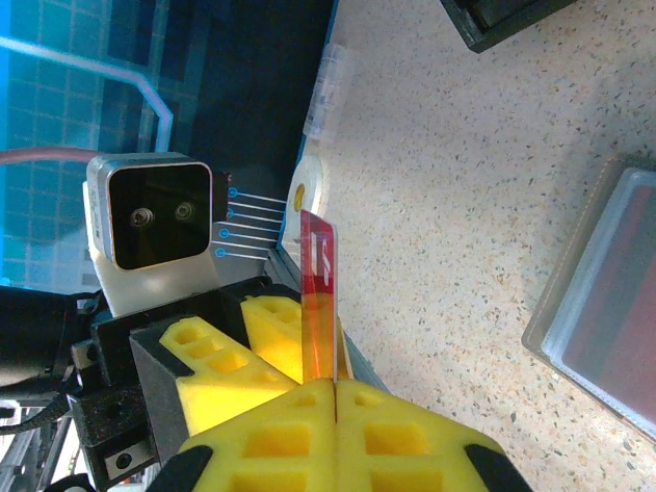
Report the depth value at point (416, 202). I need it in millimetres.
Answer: It's 337 millimetres away.
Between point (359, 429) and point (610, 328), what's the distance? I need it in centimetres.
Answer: They're about 15.3 centimetres apart.
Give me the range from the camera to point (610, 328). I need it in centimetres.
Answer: The depth is 16.9 centimetres.
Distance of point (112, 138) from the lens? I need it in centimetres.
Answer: Roughly 61.0 centimetres from the viewpoint.
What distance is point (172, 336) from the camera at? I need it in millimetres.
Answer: 142 millimetres from the camera.
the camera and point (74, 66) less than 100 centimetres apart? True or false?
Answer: true
